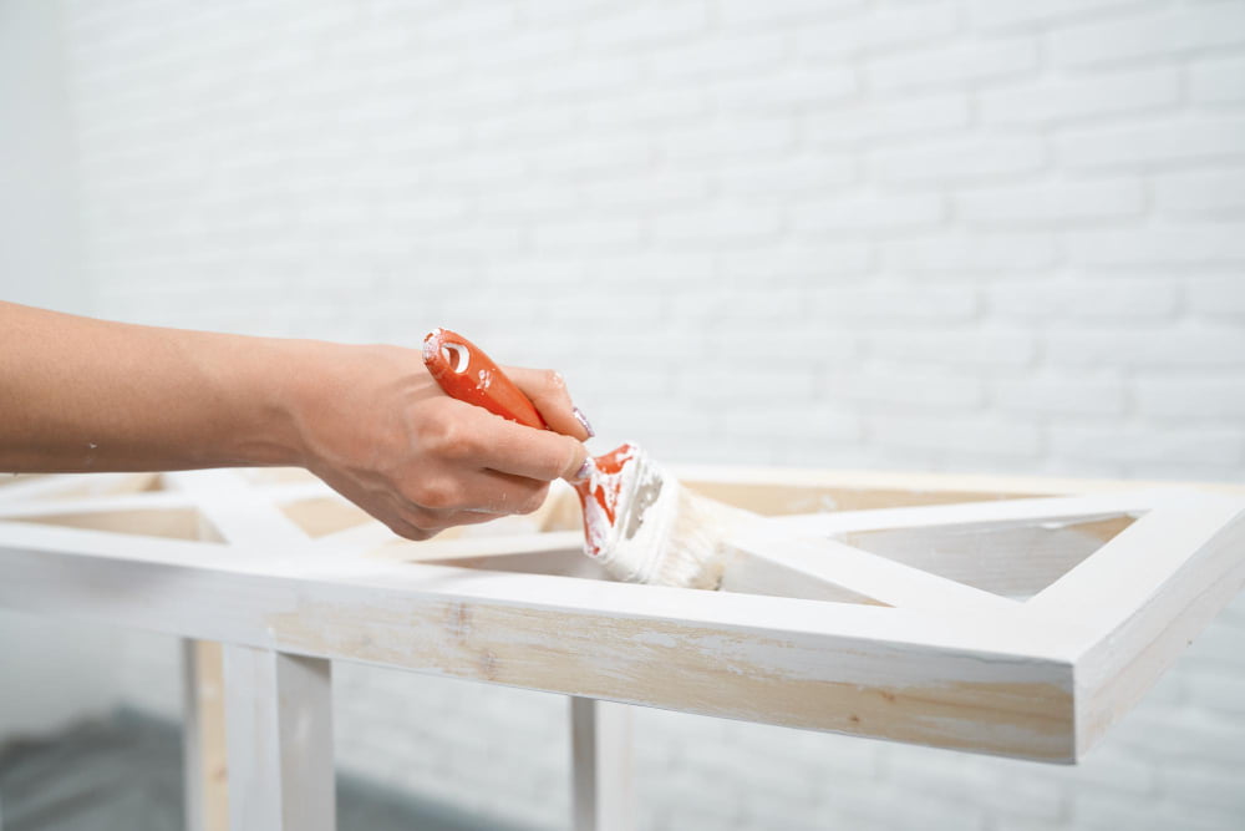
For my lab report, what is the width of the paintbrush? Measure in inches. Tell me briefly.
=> Approximately 2.6 inches.
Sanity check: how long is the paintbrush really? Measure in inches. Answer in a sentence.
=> That's around 8.3 inches.
